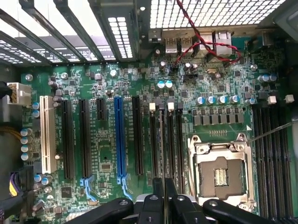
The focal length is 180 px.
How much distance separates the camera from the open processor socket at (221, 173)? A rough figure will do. 21 cm
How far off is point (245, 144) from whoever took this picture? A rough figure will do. 22 cm
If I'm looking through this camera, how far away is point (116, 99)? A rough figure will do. 21 cm
